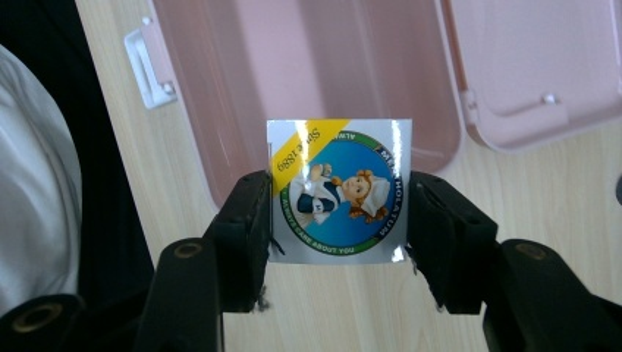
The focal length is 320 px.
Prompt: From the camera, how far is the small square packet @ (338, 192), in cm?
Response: 9.7 cm

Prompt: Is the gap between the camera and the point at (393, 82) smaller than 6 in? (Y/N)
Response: N

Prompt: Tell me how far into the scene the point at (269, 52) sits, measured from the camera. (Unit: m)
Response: 0.294 m

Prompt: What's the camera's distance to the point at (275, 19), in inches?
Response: 11.5 in

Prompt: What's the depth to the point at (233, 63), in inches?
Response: 11.6 in

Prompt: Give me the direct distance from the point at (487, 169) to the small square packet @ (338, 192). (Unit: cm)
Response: 28.3 cm

